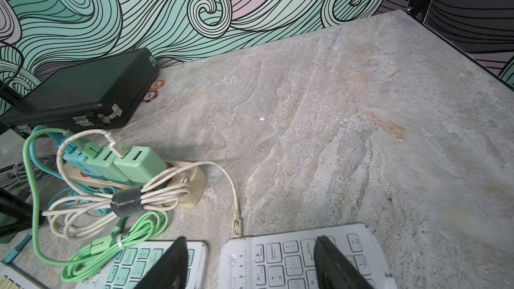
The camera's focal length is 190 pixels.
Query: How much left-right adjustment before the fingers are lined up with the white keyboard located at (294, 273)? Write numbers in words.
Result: four centimetres right
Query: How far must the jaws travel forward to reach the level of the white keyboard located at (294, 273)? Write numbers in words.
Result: four centimetres
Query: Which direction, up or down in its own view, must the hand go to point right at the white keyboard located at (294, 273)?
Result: down
